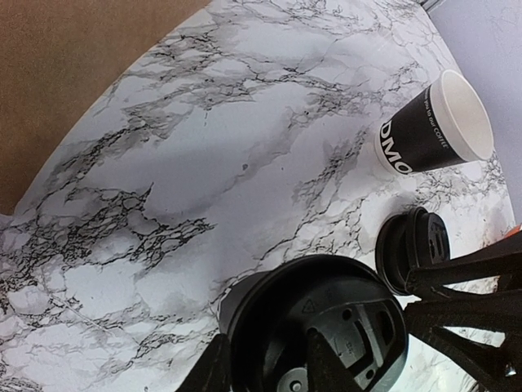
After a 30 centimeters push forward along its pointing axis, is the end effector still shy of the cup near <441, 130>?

nope

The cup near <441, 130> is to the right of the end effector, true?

yep

